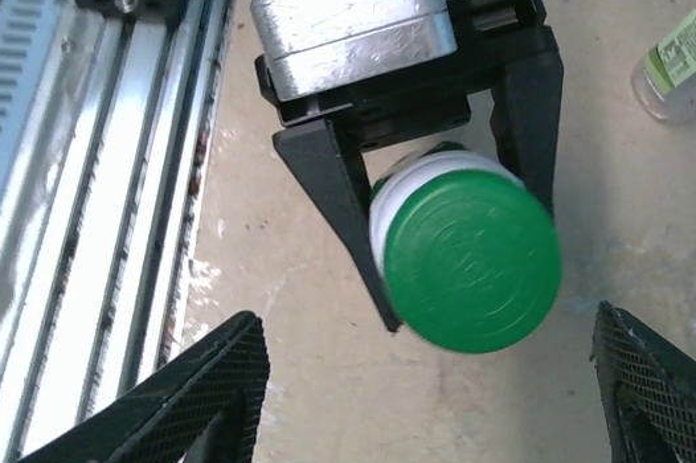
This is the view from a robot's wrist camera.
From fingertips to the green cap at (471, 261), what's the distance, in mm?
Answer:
The distance from the fingertips to the green cap at (471, 261) is 22 mm.
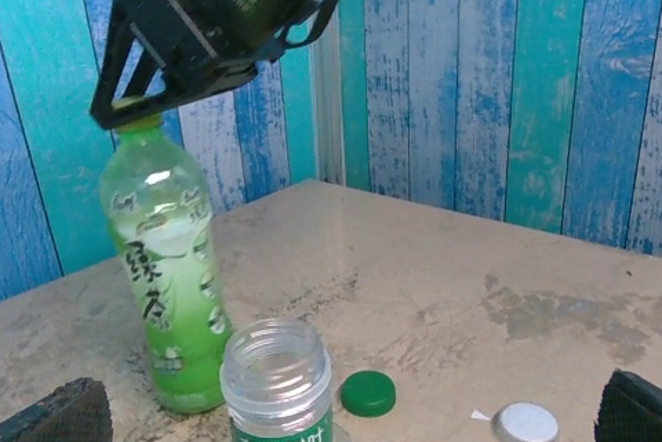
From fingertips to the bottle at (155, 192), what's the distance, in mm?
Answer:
The distance from the fingertips to the bottle at (155, 192) is 267 mm.
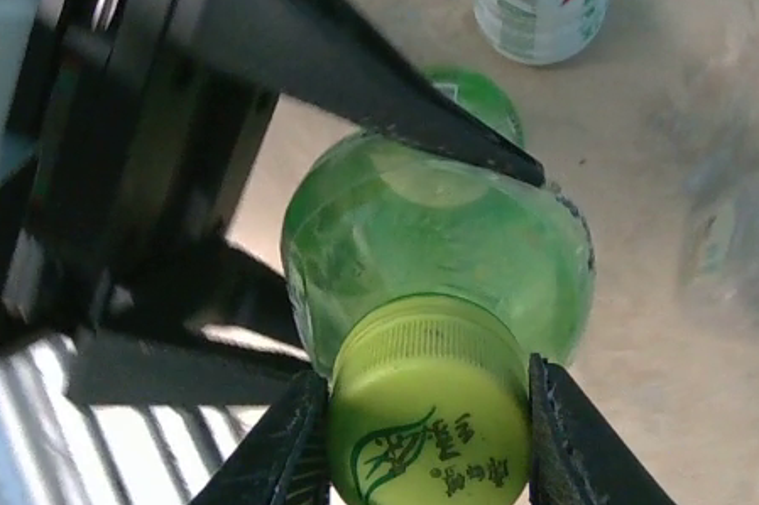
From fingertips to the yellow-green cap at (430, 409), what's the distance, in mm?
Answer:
The distance from the fingertips to the yellow-green cap at (430, 409) is 13 mm.
